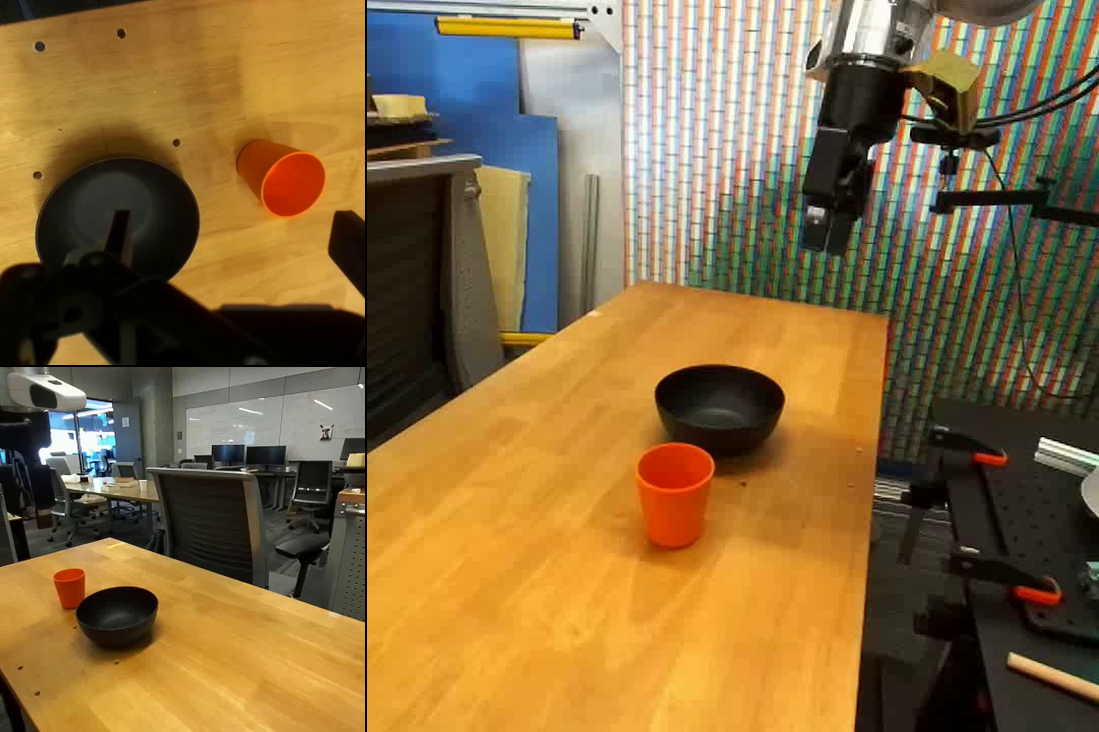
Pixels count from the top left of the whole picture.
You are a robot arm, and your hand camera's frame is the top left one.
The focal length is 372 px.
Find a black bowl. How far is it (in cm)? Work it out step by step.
Position in the image: (109, 194)
Opposite edges: (42, 207), (198, 223)
Size in pixels = √((198 - 42)² + (223 - 207)²) = 157 px
True size ≈ 17.1 cm
Depth = focal length × true size / size in pixels = 372 × 17.1 / 157 = 40.5 cm
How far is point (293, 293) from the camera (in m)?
0.572
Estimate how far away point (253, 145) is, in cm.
44.8
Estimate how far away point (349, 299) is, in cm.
61.0
